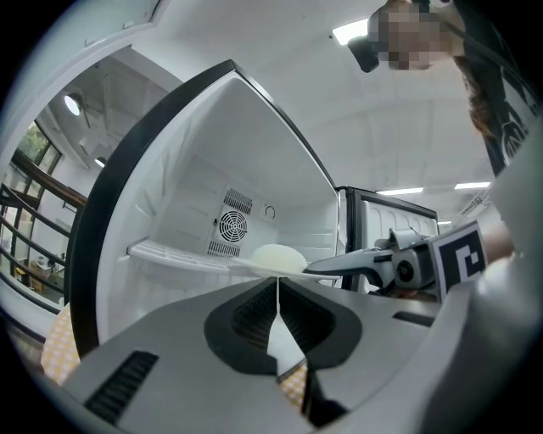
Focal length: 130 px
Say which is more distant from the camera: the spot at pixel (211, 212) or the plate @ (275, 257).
spot at pixel (211, 212)

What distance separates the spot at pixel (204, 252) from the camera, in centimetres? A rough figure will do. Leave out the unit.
27

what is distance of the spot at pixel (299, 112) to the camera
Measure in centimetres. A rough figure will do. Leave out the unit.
202

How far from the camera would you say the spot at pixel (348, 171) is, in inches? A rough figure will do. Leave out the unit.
121

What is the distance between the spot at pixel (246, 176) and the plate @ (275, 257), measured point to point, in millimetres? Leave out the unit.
238

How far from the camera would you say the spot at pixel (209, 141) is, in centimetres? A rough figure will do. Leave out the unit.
23

